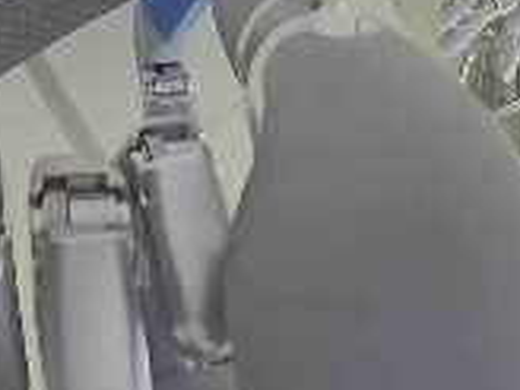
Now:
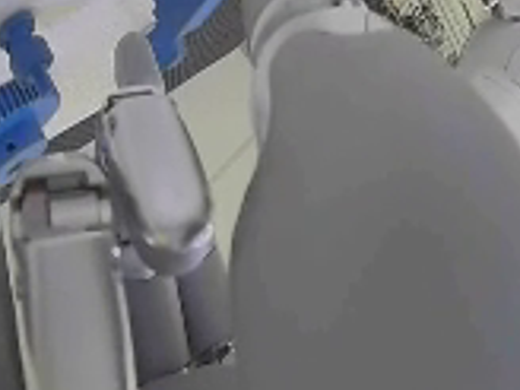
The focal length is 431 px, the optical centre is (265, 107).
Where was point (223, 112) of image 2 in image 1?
out of view
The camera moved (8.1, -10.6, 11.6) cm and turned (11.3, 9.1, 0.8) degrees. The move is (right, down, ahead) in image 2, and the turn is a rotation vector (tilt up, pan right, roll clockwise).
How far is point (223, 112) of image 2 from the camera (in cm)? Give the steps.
Match in image 1: out of view, so can't triangulate
Estimated depth ≈ 135.9 cm
